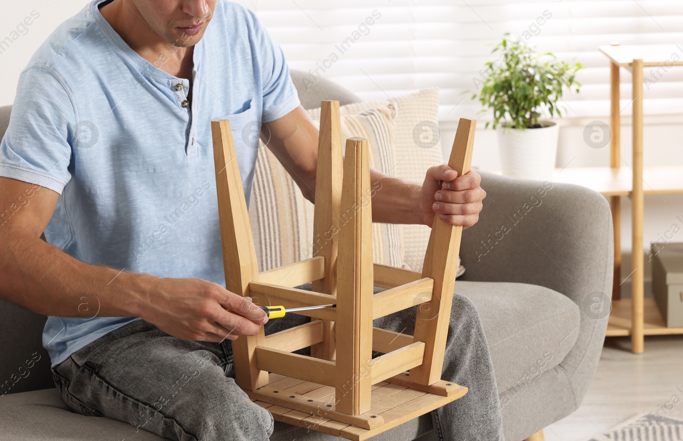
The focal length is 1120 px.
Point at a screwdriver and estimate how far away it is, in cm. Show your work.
Pixel: (283, 311)
Edges: (264, 312), (336, 306)
Apparent span = sqrt((336 - 264)^2 + (312 - 306)^2) = 72 px
Actual span ≈ 10.9 cm
Depth = focal length * actual span / apparent span = 1120 * 10.9 / 72 = 169.6 cm
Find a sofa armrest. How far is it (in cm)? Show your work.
Pixel: (548, 254)
Edges: (494, 174), (599, 356)
Apparent span = sqrt((599 - 494)^2 + (356 - 174)^2) = 210 px
Actual span ≈ 44.8 cm
Depth = focal length * actual span / apparent span = 1120 * 44.8 / 210 = 238.9 cm
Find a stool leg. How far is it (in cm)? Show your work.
Pixel: (354, 283)
Edges: (352, 414), (357, 138)
Apparent span = sqrt((357 - 352)^2 + (414 - 138)^2) = 276 px
Actual span ≈ 41.4 cm
Depth = focal length * actual span / apparent span = 1120 * 41.4 / 276 = 168.0 cm
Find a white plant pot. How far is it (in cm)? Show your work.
Pixel: (529, 151)
Edges: (500, 156), (556, 145)
Apparent span = sqrt((556 - 500)^2 + (156 - 145)^2) = 57 px
Actual span ≈ 15.3 cm
Depth = focal length * actual span / apparent span = 1120 * 15.3 / 57 = 300.6 cm
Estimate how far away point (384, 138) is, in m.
2.461
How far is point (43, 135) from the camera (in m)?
1.809
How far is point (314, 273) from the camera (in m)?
1.903
